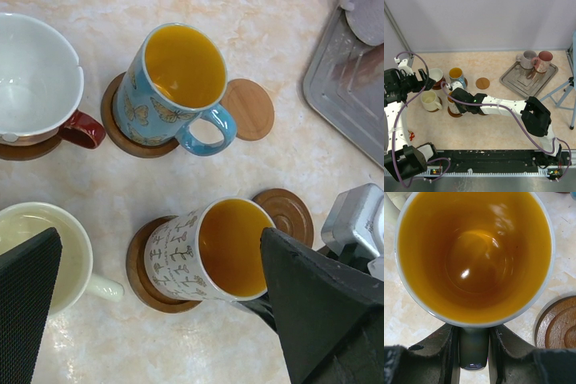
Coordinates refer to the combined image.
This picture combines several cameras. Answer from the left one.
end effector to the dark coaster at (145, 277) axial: 9 cm
